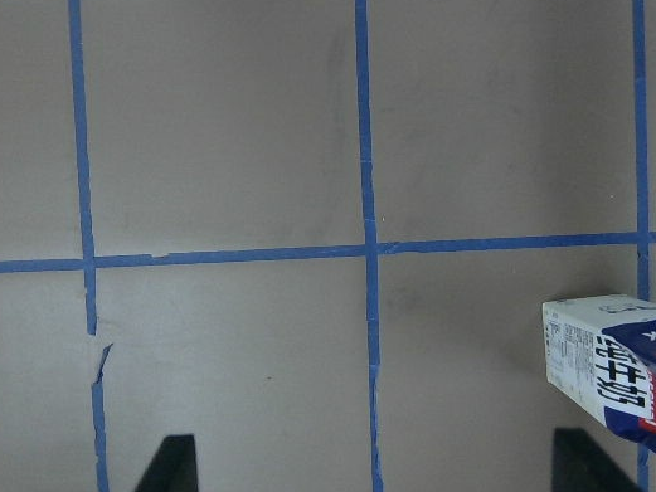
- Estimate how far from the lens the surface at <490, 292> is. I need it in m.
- About 0.511 m from the camera.
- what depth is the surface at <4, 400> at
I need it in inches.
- I'd estimate 20.4 in.
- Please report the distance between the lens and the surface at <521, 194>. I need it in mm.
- Looks like 504 mm.
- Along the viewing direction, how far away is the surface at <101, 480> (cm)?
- Looks like 52.4 cm.
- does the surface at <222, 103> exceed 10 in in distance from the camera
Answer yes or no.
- Yes.
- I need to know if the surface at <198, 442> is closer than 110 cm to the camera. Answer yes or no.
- Yes.
